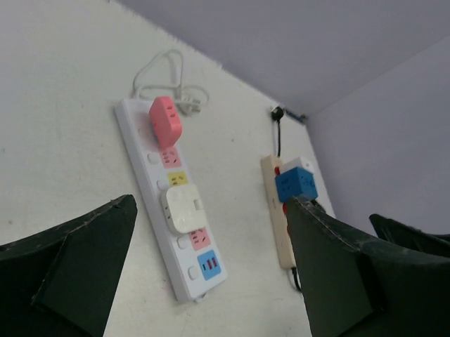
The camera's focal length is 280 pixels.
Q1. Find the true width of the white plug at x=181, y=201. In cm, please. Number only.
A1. 5.6

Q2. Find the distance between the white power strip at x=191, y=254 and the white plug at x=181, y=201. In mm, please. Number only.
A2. 72

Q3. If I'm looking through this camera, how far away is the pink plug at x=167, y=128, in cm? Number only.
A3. 37.7

